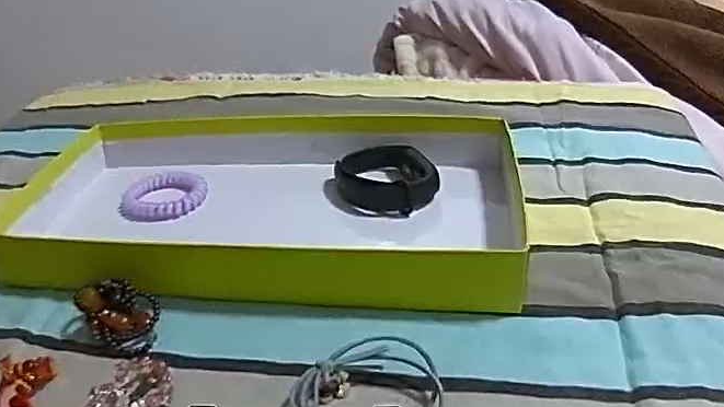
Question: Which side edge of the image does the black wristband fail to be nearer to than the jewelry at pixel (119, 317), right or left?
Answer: Left.

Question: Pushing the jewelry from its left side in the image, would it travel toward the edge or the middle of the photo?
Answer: The middle.

